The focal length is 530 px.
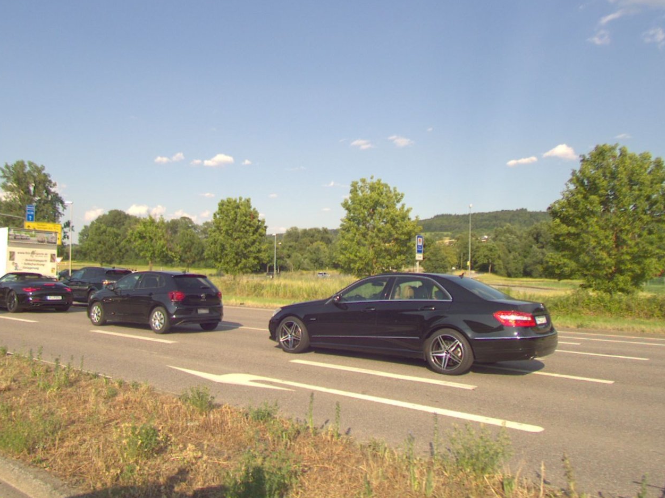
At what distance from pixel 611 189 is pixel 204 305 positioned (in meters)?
25.9

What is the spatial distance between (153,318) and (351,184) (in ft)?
92.3

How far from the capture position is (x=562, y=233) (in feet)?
102

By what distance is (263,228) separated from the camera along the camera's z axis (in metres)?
49.0

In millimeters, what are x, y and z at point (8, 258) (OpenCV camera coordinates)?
(-15467, 428, 23781)

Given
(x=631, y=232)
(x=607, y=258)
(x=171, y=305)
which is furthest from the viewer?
(x=631, y=232)

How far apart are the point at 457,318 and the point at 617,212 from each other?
24429 millimetres

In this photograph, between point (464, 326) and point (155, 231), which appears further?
point (155, 231)

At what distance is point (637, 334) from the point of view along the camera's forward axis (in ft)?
49.5

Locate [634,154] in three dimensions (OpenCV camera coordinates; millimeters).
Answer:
(15935, -4909, 30266)

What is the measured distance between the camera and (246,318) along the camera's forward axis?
710 inches

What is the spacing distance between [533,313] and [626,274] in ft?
88.9

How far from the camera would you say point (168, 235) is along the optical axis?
6842 cm

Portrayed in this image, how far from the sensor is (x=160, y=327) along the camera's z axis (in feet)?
37.8

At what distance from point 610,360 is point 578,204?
73.2ft

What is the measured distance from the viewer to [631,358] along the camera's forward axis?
34.8 ft

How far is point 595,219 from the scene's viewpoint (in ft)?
95.7

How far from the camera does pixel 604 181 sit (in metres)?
29.4

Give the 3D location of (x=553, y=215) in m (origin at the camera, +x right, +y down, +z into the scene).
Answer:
(12.04, -1.80, 30.81)

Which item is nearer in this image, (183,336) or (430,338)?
(430,338)

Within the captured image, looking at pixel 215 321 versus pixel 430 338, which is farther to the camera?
pixel 215 321

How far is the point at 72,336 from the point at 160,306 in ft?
6.71

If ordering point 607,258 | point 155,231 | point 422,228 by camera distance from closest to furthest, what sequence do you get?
1. point 607,258
2. point 422,228
3. point 155,231
